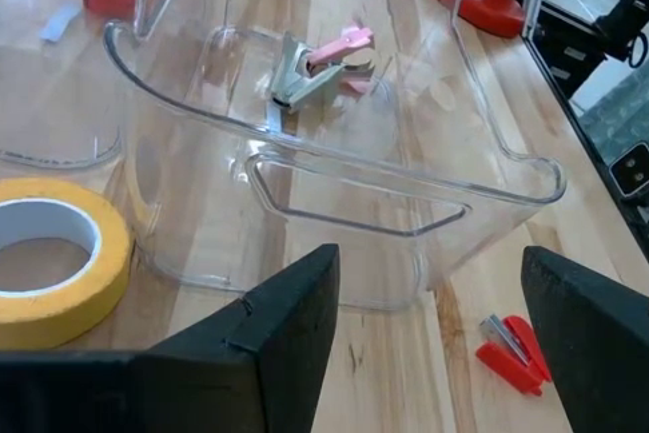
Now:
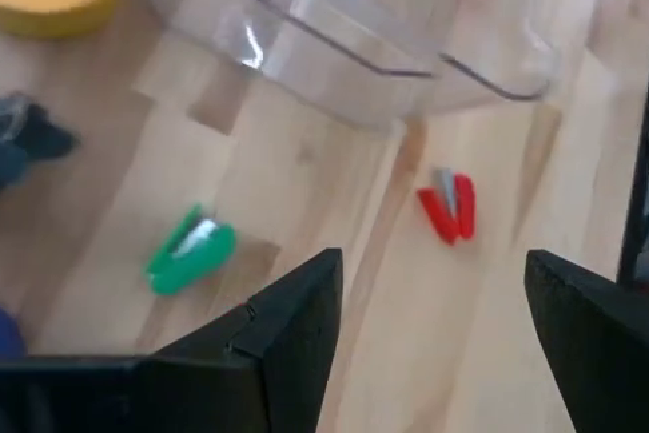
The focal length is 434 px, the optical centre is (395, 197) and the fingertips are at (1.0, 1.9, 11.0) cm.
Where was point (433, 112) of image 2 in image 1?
[452, 269]
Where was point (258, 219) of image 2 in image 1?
out of view
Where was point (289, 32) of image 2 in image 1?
[296, 231]
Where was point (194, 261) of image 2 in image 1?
out of view
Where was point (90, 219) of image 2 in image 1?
out of view
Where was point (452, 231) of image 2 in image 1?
[532, 380]
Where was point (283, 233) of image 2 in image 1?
out of view
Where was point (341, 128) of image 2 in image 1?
[377, 320]
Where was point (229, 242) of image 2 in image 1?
out of view
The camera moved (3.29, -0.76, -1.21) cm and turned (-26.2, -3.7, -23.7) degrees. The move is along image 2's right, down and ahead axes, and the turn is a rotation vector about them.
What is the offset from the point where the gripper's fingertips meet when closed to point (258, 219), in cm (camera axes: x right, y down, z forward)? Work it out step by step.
Match in image 1: out of view, so can't triangulate
Depth by eye ≈ 22.1 cm
Right of the camera = (x − centre x) × depth ÷ focal length = (258 − 395) × 22.1 ÷ 434 = -7.0 cm
Down from the camera = (y − centre y) × depth ÷ focal length = (219 − 197) × 22.1 ÷ 434 = 1.1 cm
Offset = (right, down, depth) − fingertips = (-7.0, 1.1, 22.1) − (1.0, 1.9, 11.0) = (-8.0, -0.8, 11.1) cm
Between the fingers? no
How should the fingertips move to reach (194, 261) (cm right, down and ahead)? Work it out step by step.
Match in image 1: out of view, so can't triangulate
Depth by eye ≈ 19.1 cm
Right of the camera = (x − centre x) × depth ÷ focal length = (194 − 395) × 19.1 ÷ 434 = -8.8 cm
Down from the camera = (y − centre y) × depth ÷ focal length = (261 − 197) × 19.1 ÷ 434 = 2.8 cm
Offset = (right, down, depth) − fingertips = (-8.8, 2.8, 19.1) − (1.0, 1.9, 11.0) = (-9.8, 0.9, 8.1) cm
Between the fingers? no
